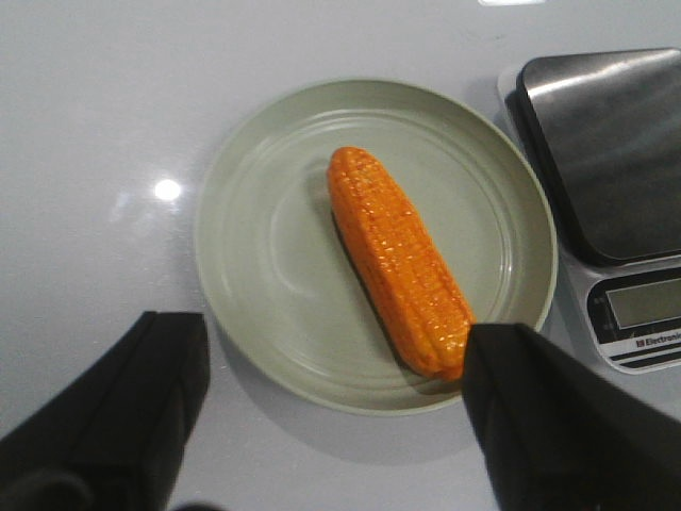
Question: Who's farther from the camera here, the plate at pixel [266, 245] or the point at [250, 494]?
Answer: I'd go with the plate at pixel [266, 245].

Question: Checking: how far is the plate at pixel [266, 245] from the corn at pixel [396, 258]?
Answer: Best guess: 3.0 inches.

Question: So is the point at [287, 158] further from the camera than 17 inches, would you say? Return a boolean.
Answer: False

